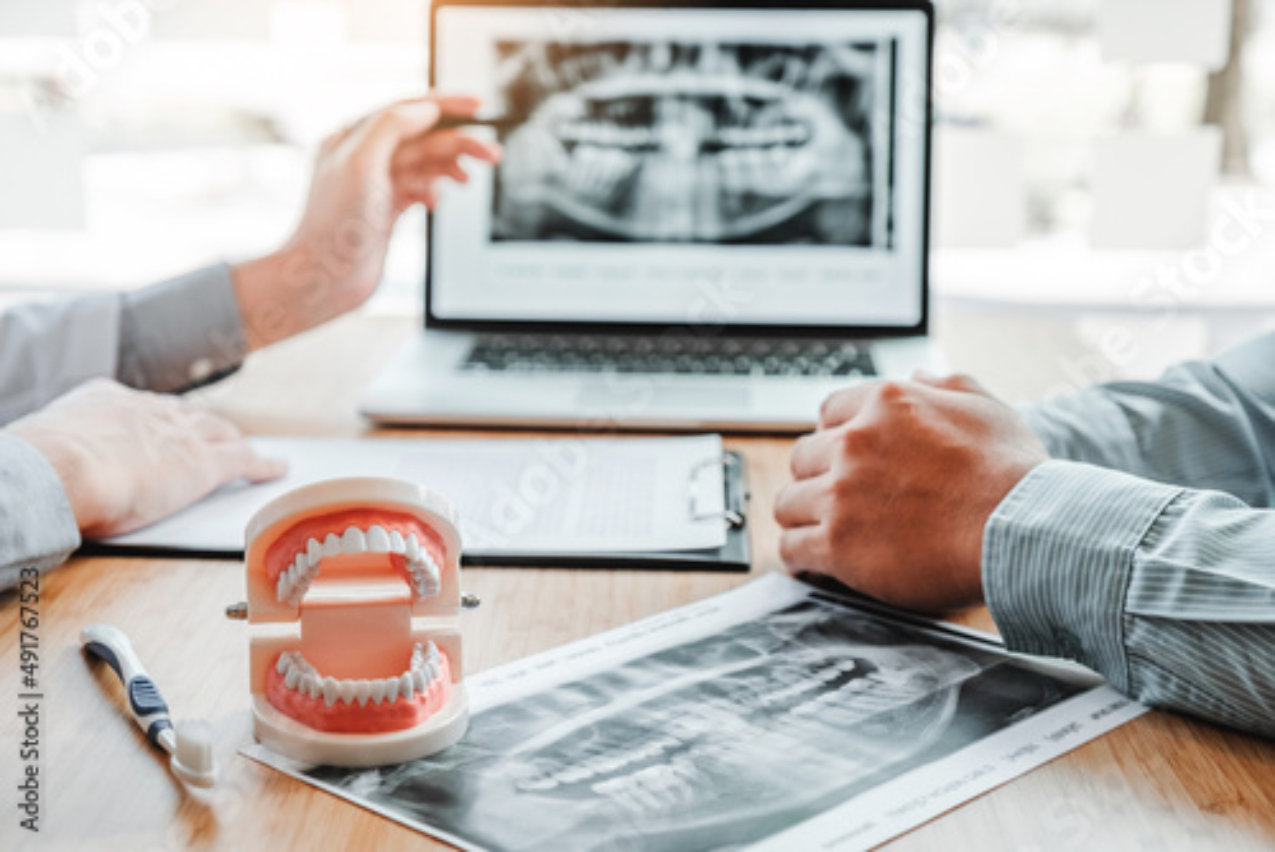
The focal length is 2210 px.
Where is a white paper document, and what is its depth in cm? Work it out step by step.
Position in the image: (501, 493)
Edges: (108, 539), (720, 488)
Span in the image = √((720 - 108)² + (539 - 488)²) = 614 px
True span ≈ 31.5 cm
Depth = focal length · true span / span in the image = 2210 · 31.5 / 614 = 113.4 cm
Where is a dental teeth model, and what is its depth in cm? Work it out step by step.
Position in the image: (355, 623)
Edges: (350, 480), (360, 763)
Span in the image = √((360 - 350)² + (763 - 480)²) = 283 px
True span ≈ 11.2 cm
Depth = focal length · true span / span in the image = 2210 · 11.2 / 283 = 87.5 cm
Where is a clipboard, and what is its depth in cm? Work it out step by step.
Position in the image: (473, 554)
Edges: (85, 544), (743, 514)
Span in the image = √((743 - 85)² + (544 - 514)²) = 659 px
True span ≈ 33.0 cm
Depth = focal length · true span / span in the image = 2210 · 33.0 / 659 = 110.7 cm
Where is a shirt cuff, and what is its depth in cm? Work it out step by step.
Position in the image: (1069, 562)
Edges: (1049, 654), (1087, 465)
Span in the image = √((1087 - 1049)² + (654 - 465)²) = 193 px
True span ≈ 8.2 cm
Depth = focal length · true span / span in the image = 2210 · 8.2 / 193 = 93.9 cm
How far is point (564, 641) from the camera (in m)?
0.965
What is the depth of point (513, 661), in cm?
94.5
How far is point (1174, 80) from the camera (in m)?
1.743
